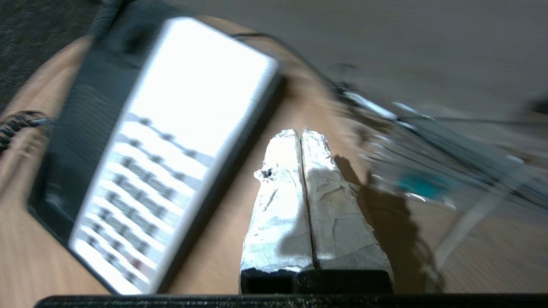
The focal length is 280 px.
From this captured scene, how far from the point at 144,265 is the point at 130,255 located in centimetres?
1.4

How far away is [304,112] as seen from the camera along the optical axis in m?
0.215

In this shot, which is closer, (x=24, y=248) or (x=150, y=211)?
(x=150, y=211)

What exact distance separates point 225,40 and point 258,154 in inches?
3.46

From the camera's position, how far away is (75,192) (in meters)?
0.225

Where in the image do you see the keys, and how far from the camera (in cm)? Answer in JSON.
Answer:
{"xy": [141, 184], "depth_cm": 20.4}

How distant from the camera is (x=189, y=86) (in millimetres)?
190

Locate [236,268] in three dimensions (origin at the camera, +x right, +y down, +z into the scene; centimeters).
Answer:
(-3.1, 8.8, 21.9)

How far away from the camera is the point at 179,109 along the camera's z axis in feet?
0.633

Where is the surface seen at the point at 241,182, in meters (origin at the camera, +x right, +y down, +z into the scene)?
(-0.027, 0.020, 0.223)

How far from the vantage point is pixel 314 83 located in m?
0.217

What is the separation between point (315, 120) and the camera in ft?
0.697

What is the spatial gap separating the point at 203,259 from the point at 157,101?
0.131m

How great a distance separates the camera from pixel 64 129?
229 millimetres

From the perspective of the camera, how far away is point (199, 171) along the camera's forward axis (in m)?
0.192

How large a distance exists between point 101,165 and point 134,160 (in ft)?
0.110

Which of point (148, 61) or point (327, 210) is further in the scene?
point (148, 61)

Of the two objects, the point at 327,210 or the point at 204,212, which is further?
the point at 204,212
